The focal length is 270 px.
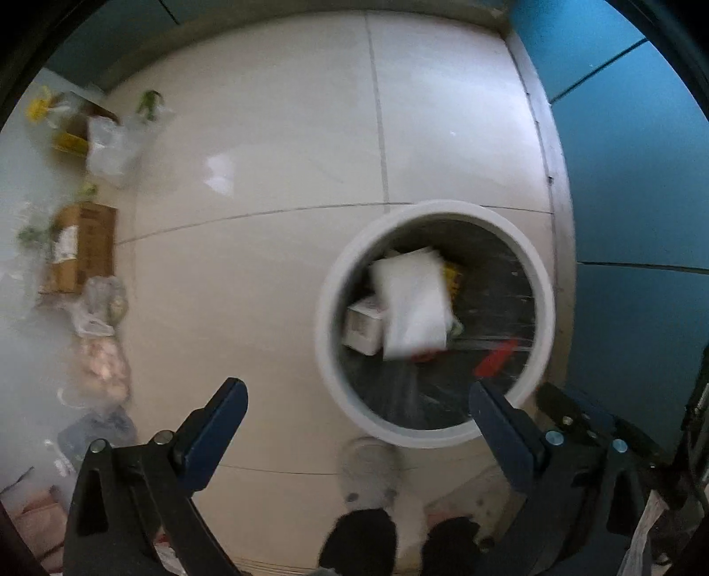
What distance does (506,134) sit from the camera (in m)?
0.45

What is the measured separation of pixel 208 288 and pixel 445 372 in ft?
1.53

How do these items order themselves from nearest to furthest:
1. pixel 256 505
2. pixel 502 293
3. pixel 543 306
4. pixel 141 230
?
pixel 543 306 < pixel 502 293 < pixel 141 230 < pixel 256 505

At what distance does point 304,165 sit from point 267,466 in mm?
685

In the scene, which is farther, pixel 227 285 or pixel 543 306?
pixel 227 285

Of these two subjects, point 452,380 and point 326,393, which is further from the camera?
point 326,393

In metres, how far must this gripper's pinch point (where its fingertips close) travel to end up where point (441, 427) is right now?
0.20

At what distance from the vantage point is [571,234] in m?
0.39

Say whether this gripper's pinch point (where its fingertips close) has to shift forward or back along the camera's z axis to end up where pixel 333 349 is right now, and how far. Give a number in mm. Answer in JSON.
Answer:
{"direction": "forward", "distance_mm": 127}

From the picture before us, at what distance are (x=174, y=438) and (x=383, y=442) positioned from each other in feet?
1.79

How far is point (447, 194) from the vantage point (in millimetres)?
476

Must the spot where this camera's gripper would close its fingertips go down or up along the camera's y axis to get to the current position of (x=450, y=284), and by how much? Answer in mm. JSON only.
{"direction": "up", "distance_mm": 56}

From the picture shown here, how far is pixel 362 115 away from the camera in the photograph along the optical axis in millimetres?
452

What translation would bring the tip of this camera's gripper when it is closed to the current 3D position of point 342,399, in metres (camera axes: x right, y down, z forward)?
(-0.013, 0.063, 0.120)

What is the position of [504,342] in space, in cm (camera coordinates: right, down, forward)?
(18.7, 5.4, 30.1)

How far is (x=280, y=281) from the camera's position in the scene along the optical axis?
0.49m

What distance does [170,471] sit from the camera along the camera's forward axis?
0.05 m

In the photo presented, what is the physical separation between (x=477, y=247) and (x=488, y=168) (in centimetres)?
30.4

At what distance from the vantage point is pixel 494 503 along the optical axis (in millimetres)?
590

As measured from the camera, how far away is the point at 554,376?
1.529 ft

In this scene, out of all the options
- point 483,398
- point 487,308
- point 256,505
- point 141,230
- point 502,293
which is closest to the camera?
point 483,398

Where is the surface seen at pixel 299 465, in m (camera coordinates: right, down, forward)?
(-0.134, 0.396, 0.551)

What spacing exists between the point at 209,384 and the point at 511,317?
0.59 metres

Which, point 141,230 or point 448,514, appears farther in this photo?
point 448,514

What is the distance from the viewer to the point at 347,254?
0.24m

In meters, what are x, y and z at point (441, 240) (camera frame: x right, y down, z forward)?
(0.107, -0.074, 0.323)

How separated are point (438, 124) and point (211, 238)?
0.52m
